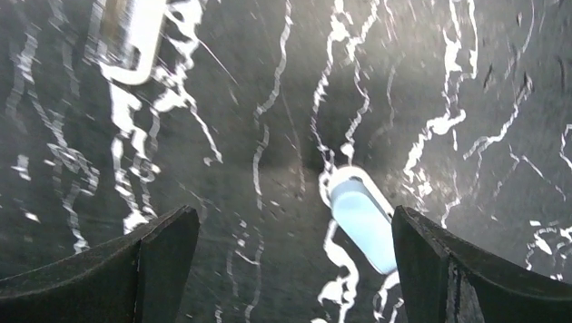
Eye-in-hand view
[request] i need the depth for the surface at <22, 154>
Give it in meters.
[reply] 0.27 m or so.
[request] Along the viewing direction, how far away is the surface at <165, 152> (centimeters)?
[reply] About 25 cm.
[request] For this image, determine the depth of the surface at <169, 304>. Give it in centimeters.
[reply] Close to 12 cm.
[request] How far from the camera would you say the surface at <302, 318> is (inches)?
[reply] Approximately 11 in.
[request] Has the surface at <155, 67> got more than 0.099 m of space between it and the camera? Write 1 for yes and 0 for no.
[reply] 1
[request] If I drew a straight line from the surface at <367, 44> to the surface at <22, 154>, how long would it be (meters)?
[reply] They're about 0.23 m apart.
